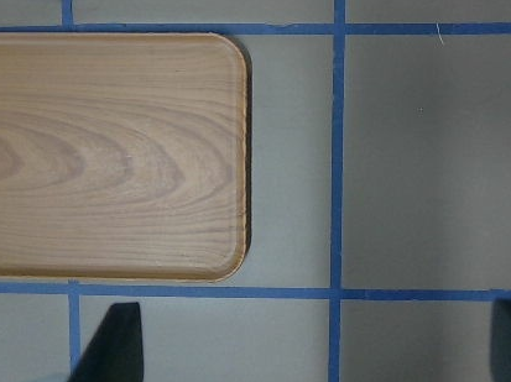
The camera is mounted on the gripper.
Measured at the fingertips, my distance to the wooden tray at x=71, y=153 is 41.1 centimetres.
